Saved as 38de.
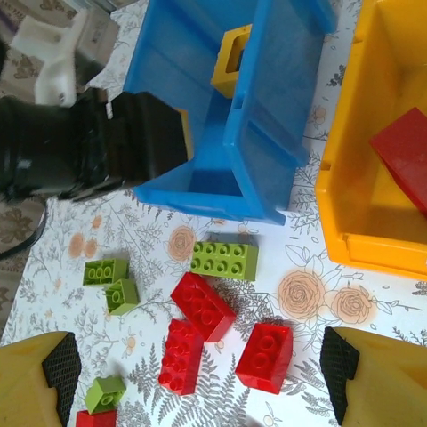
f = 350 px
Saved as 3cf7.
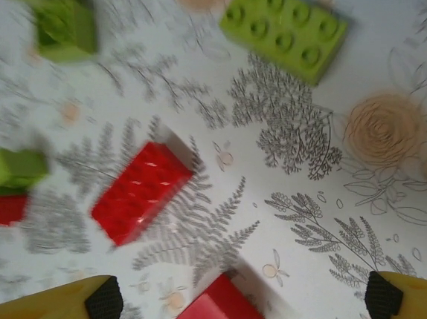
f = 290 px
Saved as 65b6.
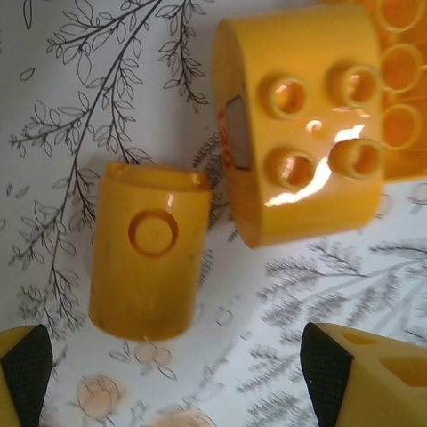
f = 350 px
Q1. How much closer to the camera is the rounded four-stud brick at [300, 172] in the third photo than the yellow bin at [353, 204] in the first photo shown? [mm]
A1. 164

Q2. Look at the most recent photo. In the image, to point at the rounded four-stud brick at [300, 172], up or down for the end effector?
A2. up

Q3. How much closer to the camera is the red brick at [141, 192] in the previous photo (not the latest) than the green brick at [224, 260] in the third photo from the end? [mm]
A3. 147

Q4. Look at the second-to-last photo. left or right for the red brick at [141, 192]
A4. left

